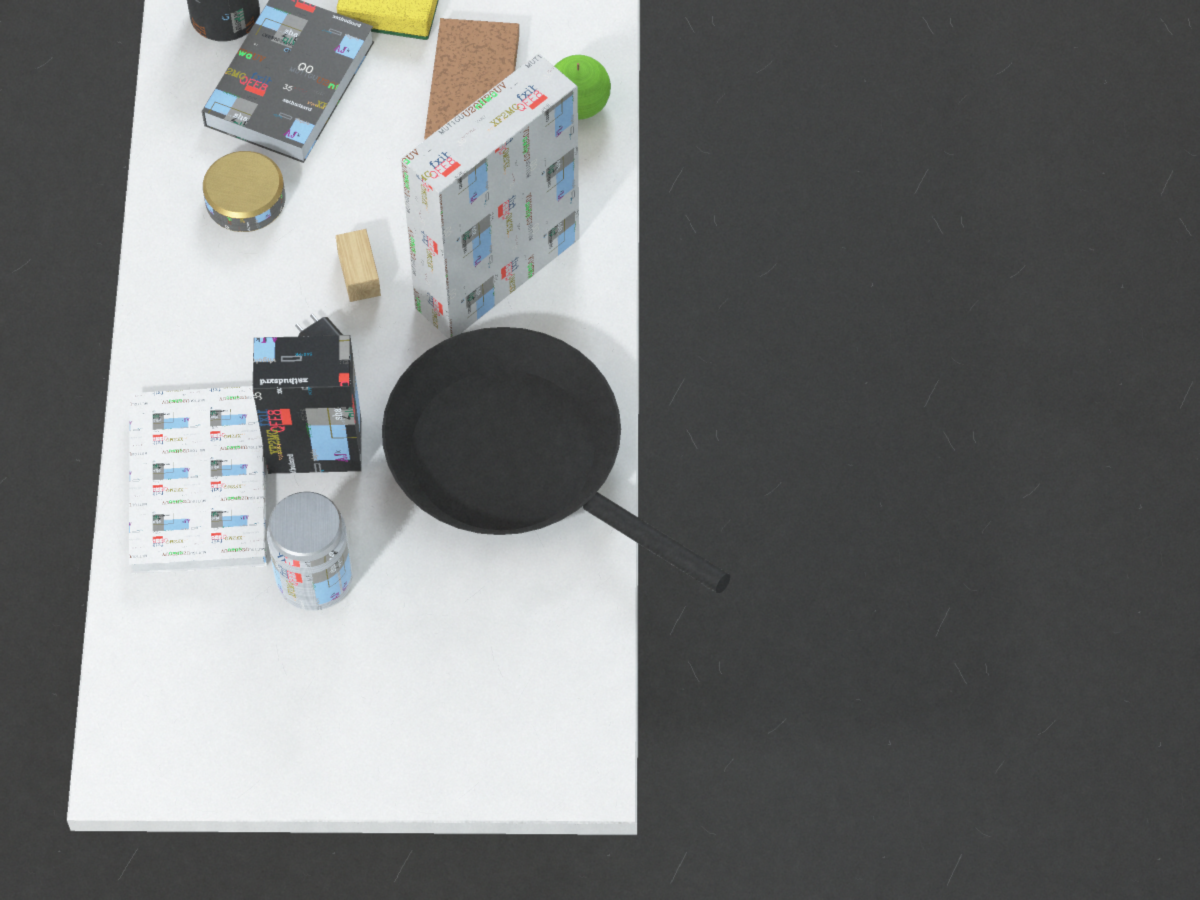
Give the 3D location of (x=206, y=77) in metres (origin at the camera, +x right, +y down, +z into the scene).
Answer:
(-0.426, -0.404, 3.528)

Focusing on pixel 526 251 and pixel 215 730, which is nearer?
pixel 215 730

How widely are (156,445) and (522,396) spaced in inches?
14.72

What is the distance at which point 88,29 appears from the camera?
431.2 cm

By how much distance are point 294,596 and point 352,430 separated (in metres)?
0.174

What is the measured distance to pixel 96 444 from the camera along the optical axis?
4004 millimetres

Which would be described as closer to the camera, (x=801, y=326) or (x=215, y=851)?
(x=215, y=851)

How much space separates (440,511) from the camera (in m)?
3.256

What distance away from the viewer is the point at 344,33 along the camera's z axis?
3.521 meters

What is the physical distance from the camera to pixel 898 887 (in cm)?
371.9

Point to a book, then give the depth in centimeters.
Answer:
(288, 77), 349.3 centimeters

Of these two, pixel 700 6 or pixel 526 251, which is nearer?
pixel 526 251

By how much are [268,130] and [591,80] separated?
1.139 ft

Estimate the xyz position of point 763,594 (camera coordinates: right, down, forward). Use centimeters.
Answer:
(19.6, 17.3, 390.2)

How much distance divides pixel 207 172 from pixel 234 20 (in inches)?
7.65

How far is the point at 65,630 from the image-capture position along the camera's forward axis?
388.0 cm

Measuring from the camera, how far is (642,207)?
4.173 meters

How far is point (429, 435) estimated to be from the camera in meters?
3.305
